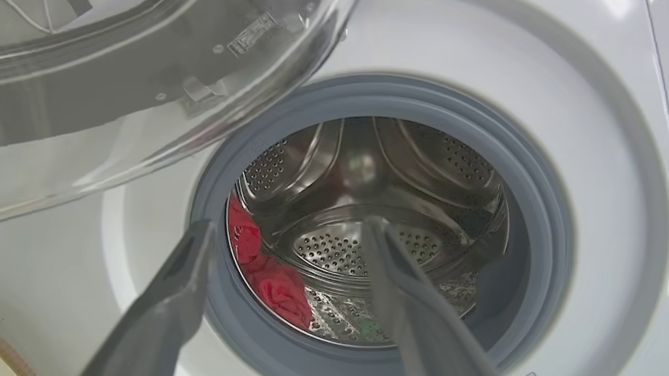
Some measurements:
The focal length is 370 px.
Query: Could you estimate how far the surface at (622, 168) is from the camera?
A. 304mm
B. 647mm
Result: A.
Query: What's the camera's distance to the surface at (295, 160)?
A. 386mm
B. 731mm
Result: B.
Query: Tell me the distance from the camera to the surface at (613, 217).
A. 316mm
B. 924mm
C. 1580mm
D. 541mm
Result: A.
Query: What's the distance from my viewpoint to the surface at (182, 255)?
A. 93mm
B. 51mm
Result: A.
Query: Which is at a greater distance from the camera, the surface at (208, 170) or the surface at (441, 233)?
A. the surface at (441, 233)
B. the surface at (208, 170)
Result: A.
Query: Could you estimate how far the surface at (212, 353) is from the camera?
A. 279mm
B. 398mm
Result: B.
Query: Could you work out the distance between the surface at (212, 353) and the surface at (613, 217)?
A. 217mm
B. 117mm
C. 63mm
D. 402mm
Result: D.
